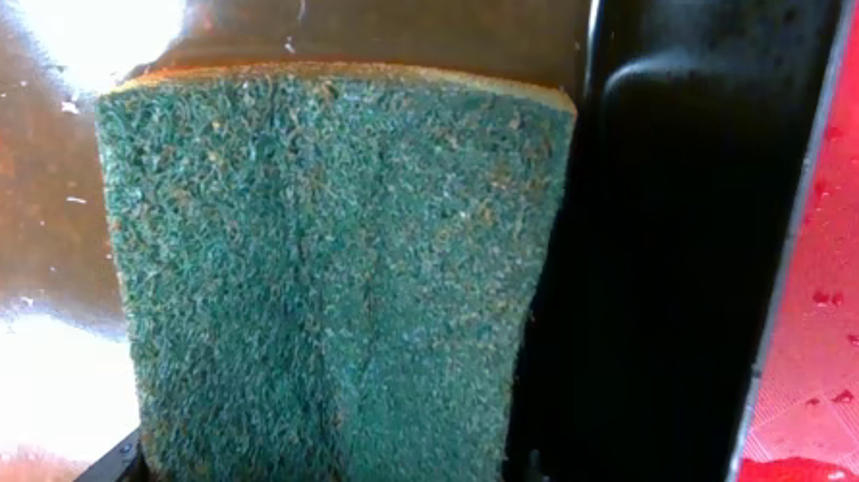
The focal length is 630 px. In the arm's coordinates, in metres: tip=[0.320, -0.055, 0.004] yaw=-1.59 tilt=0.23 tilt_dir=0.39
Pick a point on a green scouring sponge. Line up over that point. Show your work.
Green scouring sponge: at (332, 305)
Spot straight below the gripper: (338, 450)
Offset right in the picture: about 0.000 m
Offset up in the picture: about 0.027 m
Picture right, in the arm's axes = (cos(yaw), sin(yaw)) = (cos(-1.59), sin(-1.59)) = (-0.019, -1.000)
Picture up, in the arm's axes = (-sin(yaw), cos(yaw)) = (1.000, -0.019)
Move = offset right * picture right + offset up * picture up = 0.000 * (-0.019, -1.000) + 0.027 * (1.000, -0.019) = (0.027, -0.001) m
Goal = tip + move = (0.320, -0.055) + (0.027, -0.001) = (0.347, -0.056) m
Length of the move = sqrt(0.027^2 + (-0.001)^2) = 0.027 m
Lined up already (within 0.02 m)? 0.027 >= 0.02, so no
